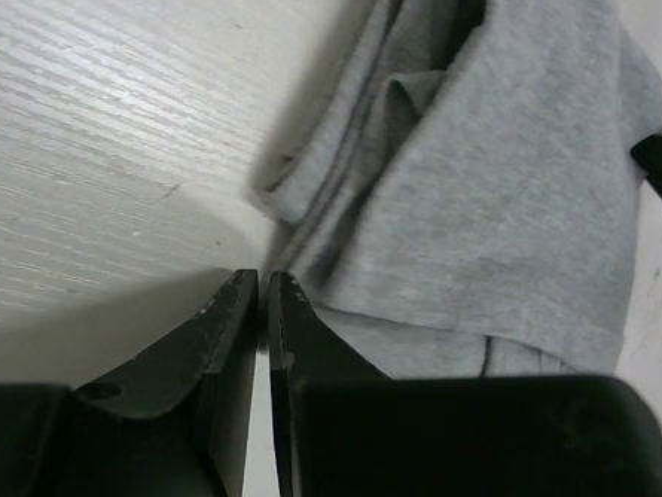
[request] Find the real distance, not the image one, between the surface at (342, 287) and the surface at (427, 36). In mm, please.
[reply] Approximately 82 millimetres.
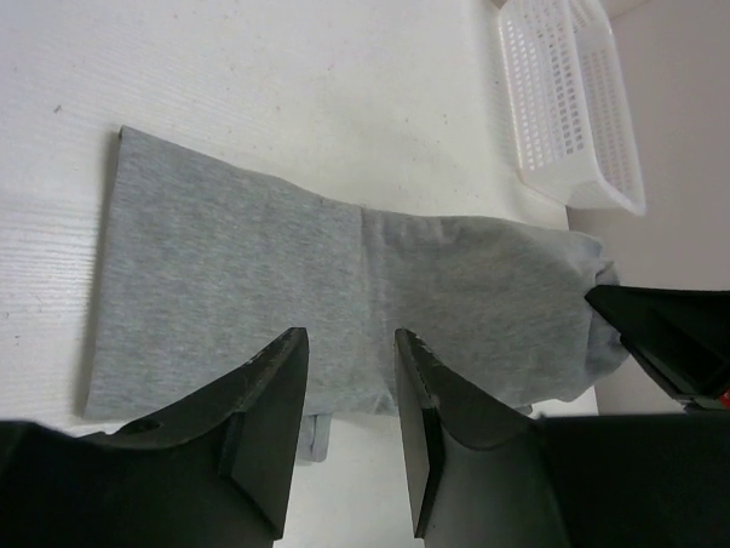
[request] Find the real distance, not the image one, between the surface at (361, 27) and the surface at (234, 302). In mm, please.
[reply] Approximately 302 millimetres.
